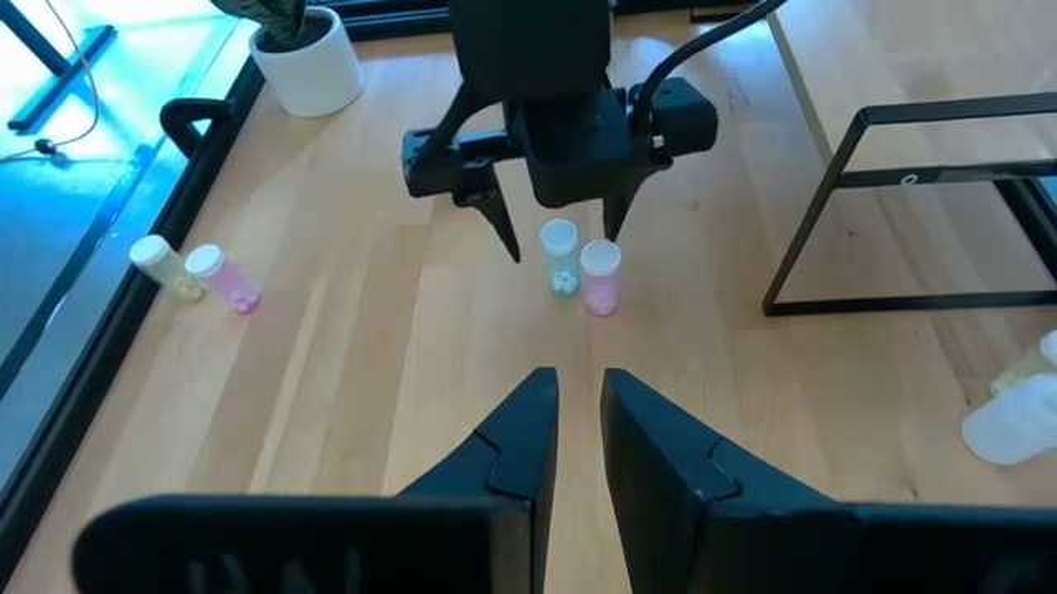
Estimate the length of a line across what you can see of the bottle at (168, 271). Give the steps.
Physical span ≈ 6.4 cm
Edges: (138, 241), (197, 299)
Apparent span = sqrt((197 - 138)^2 + (299 - 241)^2) = 83 px
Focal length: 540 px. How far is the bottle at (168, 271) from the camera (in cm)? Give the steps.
Distance from the camera = focal length * physical span / apparent span = 540 * 6.4 / 83 = 41.6 cm
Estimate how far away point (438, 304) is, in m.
0.429
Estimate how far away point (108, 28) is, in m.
2.730
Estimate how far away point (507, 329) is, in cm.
40.9
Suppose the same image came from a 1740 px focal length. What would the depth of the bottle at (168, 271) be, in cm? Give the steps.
Distance from the camera = focal length * physical span / apparent span = 1740 * 6.4 / 83 = 134.2 cm
